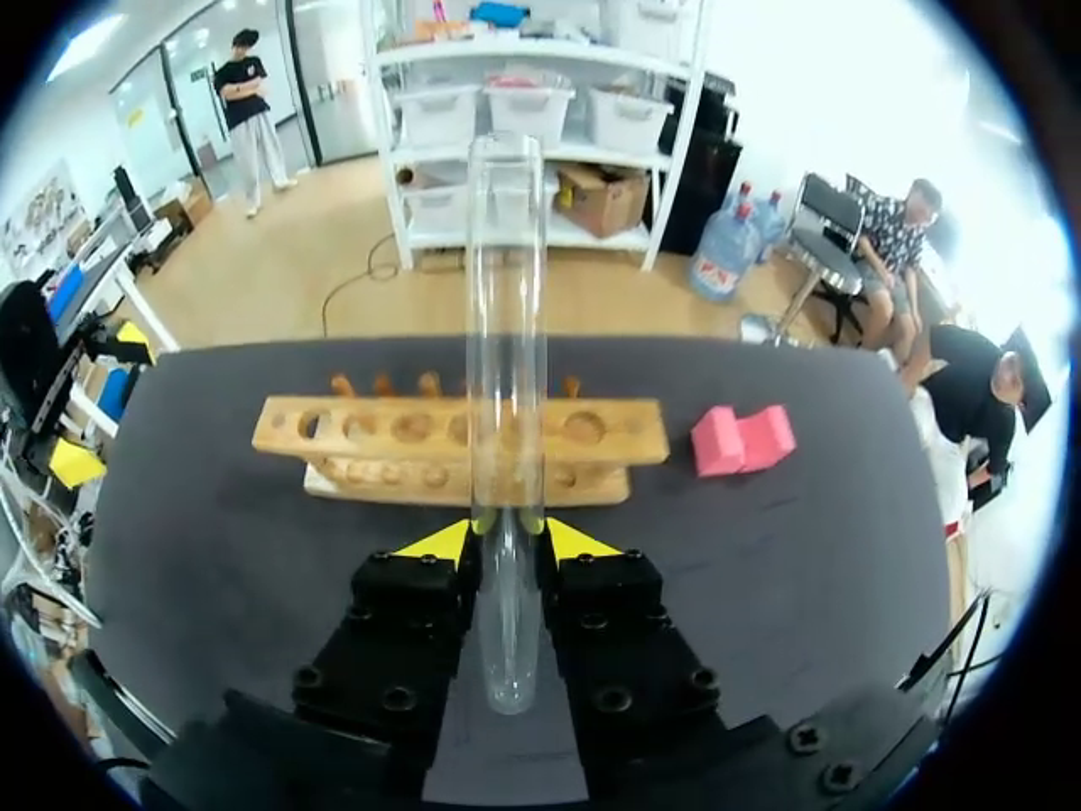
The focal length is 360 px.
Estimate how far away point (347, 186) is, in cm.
211.7
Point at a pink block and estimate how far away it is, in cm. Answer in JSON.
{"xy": [715, 438], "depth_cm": 24.0}
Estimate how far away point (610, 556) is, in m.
0.083
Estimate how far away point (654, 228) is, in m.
1.404
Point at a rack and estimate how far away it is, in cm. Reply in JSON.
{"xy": [564, 235], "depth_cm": 143.0}
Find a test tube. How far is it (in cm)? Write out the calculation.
Position in the image: (504, 262)
Edge pixels: (470, 424), (541, 424)
Size in the image = 541 - 470 = 71 px
Physical size ≈ 1.9 cm
Depth = focal length * physical size / size in the image = 360 * 1.9 / 71 = 9.6 cm
